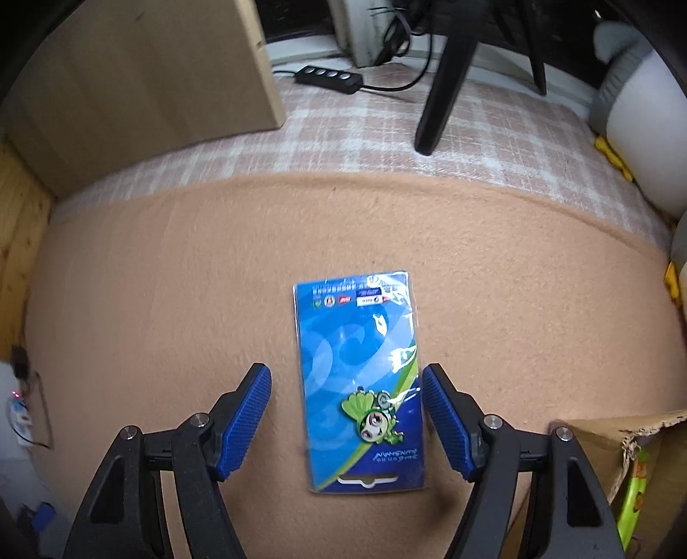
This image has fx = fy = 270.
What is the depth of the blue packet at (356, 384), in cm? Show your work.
Real size ≈ 5.6 cm
Opposite edges: (303, 389), (419, 379)
Size in pixels = sqrt((419 - 303)^2 + (389 - 379)^2) = 116 px
Depth = focal length * real size / size in pixels = 270 * 5.6 / 116 = 13.0 cm
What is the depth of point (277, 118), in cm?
17.4
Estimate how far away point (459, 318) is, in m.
0.128
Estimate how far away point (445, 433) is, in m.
0.083
